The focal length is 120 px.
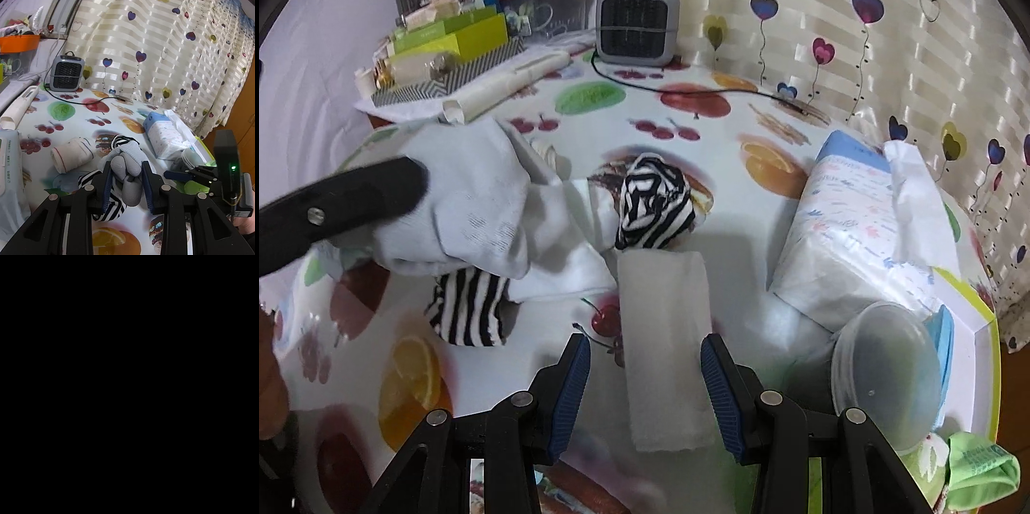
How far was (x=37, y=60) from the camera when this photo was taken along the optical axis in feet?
1.461

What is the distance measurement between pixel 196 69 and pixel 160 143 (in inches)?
28.00

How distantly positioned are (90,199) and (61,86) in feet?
1.365

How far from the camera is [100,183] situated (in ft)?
0.272

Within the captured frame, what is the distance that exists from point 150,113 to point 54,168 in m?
0.297

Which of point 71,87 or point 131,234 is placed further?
point 71,87

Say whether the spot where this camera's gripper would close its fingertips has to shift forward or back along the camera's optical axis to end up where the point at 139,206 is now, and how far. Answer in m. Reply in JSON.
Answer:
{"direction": "forward", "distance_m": 0.047}

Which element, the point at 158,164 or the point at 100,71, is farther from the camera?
the point at 100,71

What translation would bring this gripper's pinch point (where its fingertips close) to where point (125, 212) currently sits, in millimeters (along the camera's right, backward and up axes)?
(0, -30, -95)

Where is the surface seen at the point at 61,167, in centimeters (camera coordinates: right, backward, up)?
(-9.7, -15.1, -5.7)

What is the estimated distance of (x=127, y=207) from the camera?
0.552 ft

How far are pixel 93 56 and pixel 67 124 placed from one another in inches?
15.20

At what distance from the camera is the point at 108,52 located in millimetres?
485

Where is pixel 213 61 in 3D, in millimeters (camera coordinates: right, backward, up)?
(627, -622, 490)

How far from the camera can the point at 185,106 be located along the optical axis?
0.855 m

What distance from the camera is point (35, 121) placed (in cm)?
23.1

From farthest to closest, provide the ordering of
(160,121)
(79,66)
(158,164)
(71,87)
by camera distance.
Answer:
(71,87), (79,66), (160,121), (158,164)

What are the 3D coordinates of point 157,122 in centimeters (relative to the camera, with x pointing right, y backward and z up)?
(8.2, -32.4, 1.5)

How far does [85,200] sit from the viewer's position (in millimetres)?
62

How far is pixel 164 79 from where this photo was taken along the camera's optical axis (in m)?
0.676

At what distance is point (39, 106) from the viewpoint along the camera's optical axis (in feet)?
0.904

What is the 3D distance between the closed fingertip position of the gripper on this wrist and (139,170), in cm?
2.5

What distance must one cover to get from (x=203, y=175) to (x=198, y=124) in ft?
3.235

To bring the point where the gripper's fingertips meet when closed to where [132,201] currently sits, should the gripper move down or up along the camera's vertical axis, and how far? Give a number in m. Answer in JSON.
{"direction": "down", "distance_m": 0.025}

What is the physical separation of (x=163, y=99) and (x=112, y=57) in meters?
0.422

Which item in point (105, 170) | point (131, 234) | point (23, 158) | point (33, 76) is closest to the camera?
point (105, 170)

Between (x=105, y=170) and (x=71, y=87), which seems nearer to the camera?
(x=105, y=170)
